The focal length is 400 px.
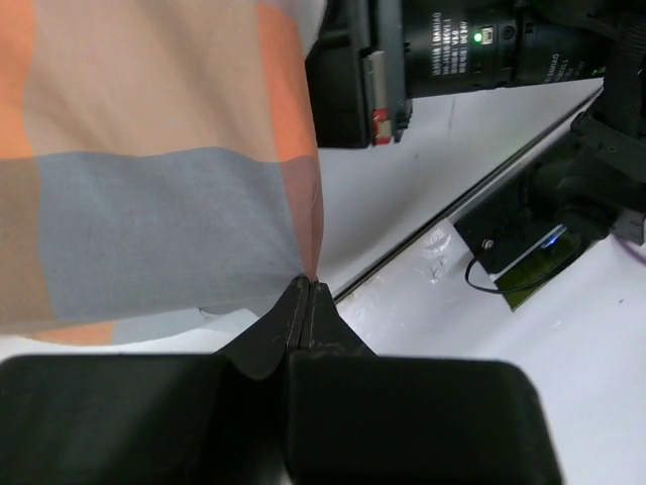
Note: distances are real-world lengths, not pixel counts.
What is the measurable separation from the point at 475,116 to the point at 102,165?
338 millimetres

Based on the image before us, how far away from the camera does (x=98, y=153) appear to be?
23.3 centimetres

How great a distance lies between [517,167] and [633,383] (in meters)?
0.289

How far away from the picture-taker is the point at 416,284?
1.353ft

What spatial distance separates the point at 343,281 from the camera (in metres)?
0.408

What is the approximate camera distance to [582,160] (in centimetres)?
30.6

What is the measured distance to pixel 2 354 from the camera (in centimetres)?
35.4

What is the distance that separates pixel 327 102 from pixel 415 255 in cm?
22.0

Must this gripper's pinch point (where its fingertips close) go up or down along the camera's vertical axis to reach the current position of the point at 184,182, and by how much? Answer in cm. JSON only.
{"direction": "up", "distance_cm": 5.4}

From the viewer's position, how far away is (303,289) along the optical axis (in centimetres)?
13.1

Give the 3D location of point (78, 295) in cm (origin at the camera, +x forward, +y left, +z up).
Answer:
(23.9, 14.9, -3.0)

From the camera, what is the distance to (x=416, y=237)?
0.408m

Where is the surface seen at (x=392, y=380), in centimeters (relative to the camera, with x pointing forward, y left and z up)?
(3.3, -0.6, -1.1)

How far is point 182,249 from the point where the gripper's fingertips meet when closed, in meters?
0.118

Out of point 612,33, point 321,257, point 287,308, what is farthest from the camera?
point 321,257

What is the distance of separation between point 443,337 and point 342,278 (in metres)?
0.128

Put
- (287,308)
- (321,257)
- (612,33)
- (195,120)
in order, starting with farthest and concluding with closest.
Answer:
(321,257)
(195,120)
(612,33)
(287,308)

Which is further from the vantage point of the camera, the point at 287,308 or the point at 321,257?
the point at 321,257

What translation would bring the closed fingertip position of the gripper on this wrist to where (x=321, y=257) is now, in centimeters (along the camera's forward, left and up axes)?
(25.4, -0.4, 0.6)

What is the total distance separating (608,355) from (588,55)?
387 mm

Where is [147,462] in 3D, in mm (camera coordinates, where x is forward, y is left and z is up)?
(29, 13, -16)

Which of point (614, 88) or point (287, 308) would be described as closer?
point (287, 308)

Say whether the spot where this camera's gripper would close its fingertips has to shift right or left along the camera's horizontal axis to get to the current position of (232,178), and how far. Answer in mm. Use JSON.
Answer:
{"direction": "left", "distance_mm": 44}

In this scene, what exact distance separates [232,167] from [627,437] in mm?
541

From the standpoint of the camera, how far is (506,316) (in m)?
0.426

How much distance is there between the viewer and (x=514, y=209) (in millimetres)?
404

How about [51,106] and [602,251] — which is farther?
[602,251]
